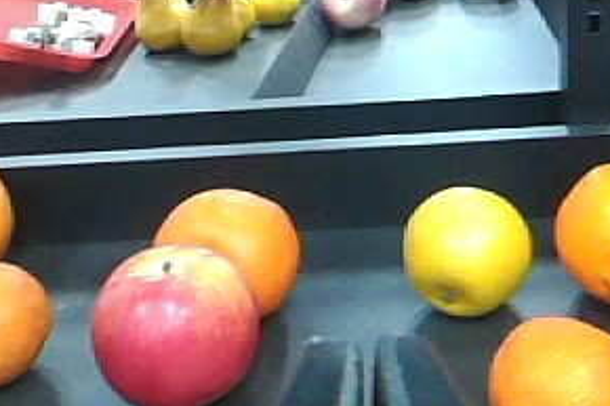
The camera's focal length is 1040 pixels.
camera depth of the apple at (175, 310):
57.1 cm
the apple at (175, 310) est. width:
9.2 cm
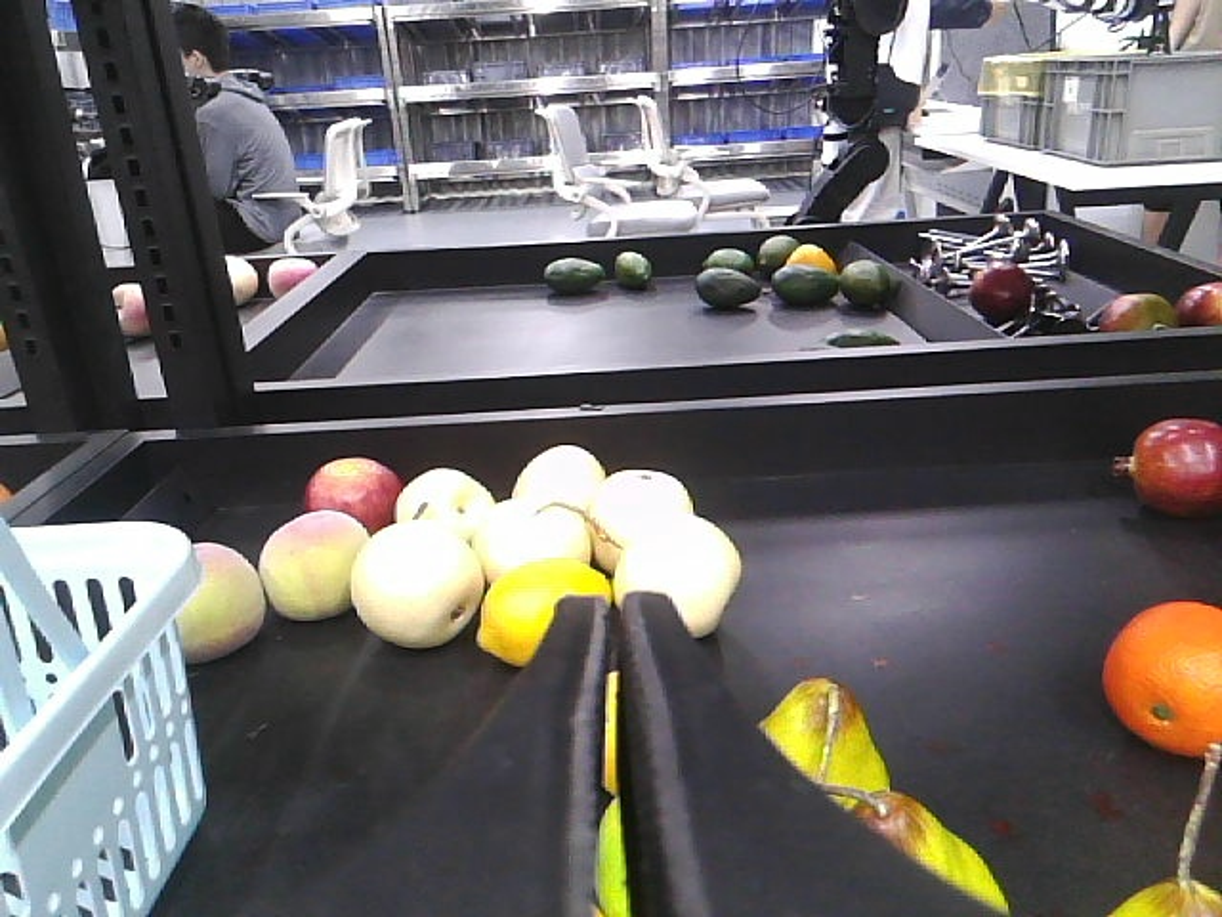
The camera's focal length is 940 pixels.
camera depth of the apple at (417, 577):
60.4 cm
